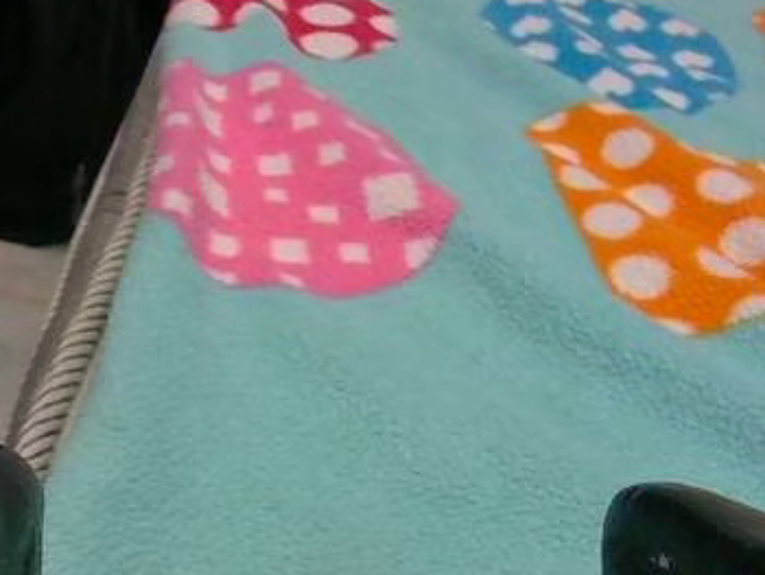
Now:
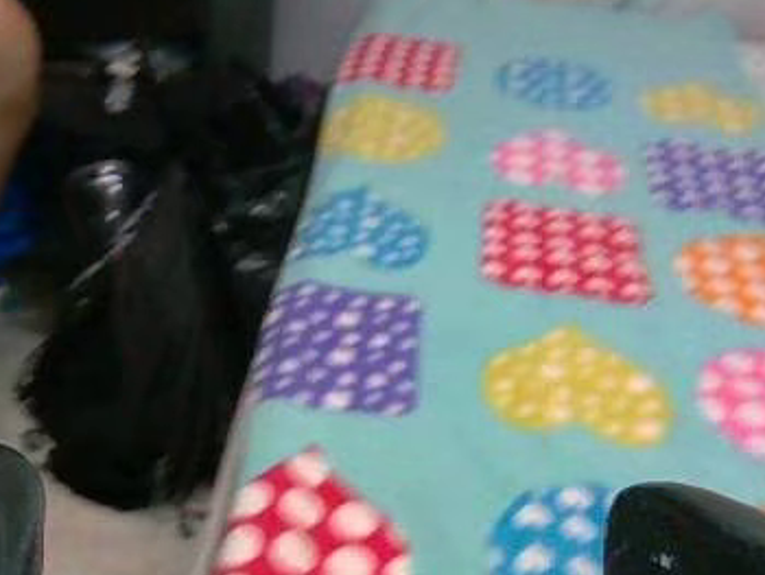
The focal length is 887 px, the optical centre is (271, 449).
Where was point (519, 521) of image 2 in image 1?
[512, 0]
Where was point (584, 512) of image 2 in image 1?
[577, 7]
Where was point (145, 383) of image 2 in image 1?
[60, 64]
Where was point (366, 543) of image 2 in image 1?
[345, 1]
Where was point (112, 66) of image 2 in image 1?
out of view
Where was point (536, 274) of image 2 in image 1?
out of view
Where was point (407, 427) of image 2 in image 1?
out of view
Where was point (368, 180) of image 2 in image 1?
out of view
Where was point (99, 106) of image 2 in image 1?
out of view
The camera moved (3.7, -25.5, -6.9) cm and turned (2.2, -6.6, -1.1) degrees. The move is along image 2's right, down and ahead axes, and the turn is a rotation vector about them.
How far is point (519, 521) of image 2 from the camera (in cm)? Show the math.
Match in image 1: (512, 0)
Lens distortion: small
Corrected for the turn = (512, 0) rotated by (-2.2, 6.6, 1.1) degrees = (629, 31)
Shift in y = 31 - 521 = -490 px
Pixels from centre = 31 - 449 = -418 px
Depth = (focal length * move down - pixels from centre * move ahead) / shift = (887 * (-25.5) - (-418) * (-6.9)) / (-490) = (-22618.5 - 2884.2) / (-490) = -25502.7 / (-490) = 52.0 cm
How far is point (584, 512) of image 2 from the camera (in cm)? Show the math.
Match in image 1: (577, 7)
Lens distortion: small
Corrected for the turn = (577, 7) rotated by (-2.2, 6.6, 1.1) degrees = (698, 36)
Shift in y = 36 - 512 = -476 px
Pixels from centre = 36 - 449 = -413 px
Depth = (focal length * move down - pixels from centre * move ahead) / shift = (887 * (-25.5) - (-413) * (-6.9)) / (-476) = (-22618.5 - 2849.7) / (-476) = -25468.2 / (-476) = 53.5 cm
